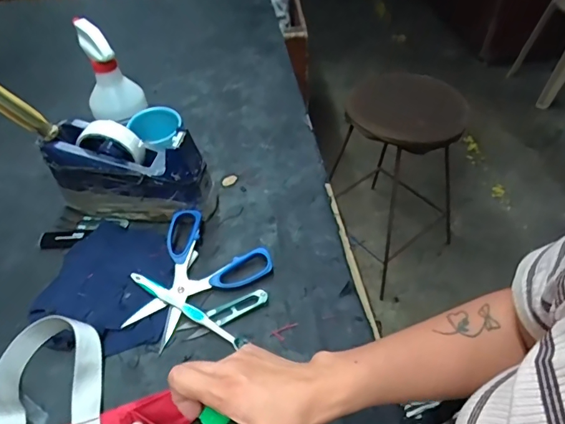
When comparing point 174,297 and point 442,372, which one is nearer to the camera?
point 442,372

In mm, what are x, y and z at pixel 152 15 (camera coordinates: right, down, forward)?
(-300, -454, 1024)

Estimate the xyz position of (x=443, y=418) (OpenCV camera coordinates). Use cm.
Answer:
(15.5, 19.9, 42.9)

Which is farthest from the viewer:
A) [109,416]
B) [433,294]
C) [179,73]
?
[433,294]

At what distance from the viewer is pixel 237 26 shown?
101.3cm

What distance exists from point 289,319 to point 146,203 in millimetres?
241

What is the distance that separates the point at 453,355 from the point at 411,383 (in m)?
0.042

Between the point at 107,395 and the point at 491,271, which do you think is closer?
the point at 107,395

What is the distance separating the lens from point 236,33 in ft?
3.289

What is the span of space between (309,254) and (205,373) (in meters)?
0.233

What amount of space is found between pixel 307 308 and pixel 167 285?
163mm

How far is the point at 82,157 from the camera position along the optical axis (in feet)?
1.794

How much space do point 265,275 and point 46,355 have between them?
249mm

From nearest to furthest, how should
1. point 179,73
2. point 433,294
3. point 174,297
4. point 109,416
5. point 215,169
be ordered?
1. point 109,416
2. point 174,297
3. point 215,169
4. point 179,73
5. point 433,294

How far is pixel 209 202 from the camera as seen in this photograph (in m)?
0.590

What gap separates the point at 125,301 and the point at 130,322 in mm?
27

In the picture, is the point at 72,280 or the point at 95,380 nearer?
the point at 95,380

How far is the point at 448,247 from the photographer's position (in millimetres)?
1552

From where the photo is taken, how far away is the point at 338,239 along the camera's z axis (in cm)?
56.3

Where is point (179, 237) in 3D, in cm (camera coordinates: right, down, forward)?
(-13.5, 3.3, 58.3)

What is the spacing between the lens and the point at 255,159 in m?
0.671

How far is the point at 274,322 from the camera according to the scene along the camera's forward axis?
0.489m

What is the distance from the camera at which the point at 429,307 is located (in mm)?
1414
